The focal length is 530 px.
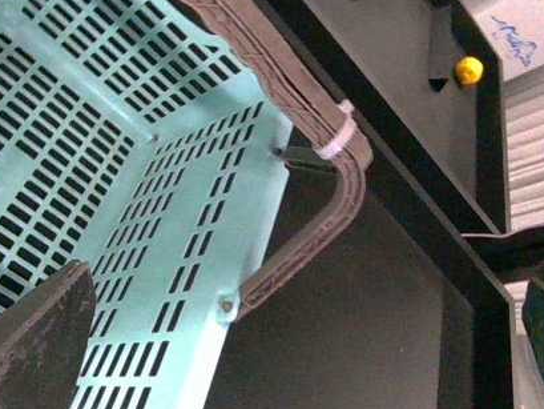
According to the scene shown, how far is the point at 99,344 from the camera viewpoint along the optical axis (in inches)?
15.32

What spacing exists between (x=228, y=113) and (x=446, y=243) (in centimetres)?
59.4

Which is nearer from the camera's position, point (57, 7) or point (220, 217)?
point (220, 217)

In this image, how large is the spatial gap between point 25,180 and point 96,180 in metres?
0.069

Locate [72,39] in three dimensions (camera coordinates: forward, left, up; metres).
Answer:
(0.494, 0.192, 0.159)

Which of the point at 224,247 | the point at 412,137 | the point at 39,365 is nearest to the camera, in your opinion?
the point at 39,365

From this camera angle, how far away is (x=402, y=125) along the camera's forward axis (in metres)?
0.928

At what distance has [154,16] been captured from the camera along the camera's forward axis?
0.461 metres

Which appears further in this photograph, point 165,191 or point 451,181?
point 451,181

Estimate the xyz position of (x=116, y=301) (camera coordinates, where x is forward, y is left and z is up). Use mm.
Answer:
(412, 120, -74)

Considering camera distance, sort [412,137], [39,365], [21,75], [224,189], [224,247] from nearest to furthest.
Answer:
[39,365] < [224,247] < [224,189] < [21,75] < [412,137]

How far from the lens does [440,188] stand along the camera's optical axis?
1010 mm

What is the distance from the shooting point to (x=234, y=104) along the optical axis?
506 millimetres

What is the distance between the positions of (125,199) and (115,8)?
0.181m

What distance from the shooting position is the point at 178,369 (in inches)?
12.47

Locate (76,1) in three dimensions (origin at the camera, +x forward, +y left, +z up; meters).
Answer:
(0.461, 0.177, 0.183)

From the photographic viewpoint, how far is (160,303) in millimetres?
373

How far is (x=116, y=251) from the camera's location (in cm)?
46.7

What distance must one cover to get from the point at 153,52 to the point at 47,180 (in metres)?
0.153

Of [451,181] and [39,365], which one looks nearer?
[39,365]

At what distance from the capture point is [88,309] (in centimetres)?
10.0

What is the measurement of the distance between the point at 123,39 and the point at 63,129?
0.104 m

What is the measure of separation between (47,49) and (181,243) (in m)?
0.254
